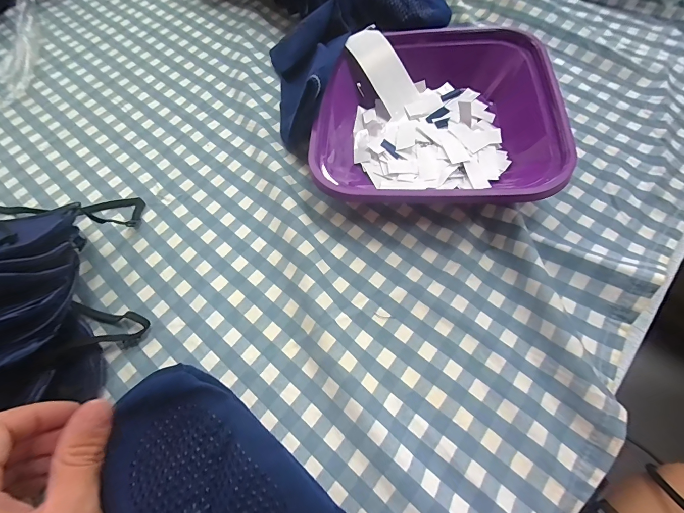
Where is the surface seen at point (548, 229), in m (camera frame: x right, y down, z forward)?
(0.156, -0.020, 0.251)

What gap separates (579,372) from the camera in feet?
0.624

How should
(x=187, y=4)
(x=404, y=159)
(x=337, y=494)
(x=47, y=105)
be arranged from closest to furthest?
(x=337, y=494)
(x=404, y=159)
(x=47, y=105)
(x=187, y=4)

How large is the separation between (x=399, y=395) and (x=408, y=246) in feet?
0.341

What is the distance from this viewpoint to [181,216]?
0.894 ft

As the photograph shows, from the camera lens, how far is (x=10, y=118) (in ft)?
1.106

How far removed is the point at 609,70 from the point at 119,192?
1.545ft

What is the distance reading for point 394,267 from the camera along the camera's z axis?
0.241 meters

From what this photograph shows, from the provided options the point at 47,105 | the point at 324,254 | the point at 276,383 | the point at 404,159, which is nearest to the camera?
the point at 276,383

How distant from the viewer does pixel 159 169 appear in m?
0.297

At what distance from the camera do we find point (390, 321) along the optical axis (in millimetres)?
225

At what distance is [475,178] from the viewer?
0.847 feet

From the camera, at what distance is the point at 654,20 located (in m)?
0.356

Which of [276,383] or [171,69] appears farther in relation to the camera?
[171,69]

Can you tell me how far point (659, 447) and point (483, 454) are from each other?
1.216m

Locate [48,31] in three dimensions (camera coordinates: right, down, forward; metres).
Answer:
(-0.353, -0.271, 0.401)

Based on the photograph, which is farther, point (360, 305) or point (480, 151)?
point (480, 151)

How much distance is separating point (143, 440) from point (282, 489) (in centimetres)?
8.7

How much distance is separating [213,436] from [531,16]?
18.94 inches

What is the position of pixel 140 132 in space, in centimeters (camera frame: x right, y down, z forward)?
(-19.3, -11.9, 31.9)

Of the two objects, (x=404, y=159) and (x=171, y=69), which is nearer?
(x=404, y=159)

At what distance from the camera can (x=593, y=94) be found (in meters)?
0.314

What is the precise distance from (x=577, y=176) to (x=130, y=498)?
0.376 m
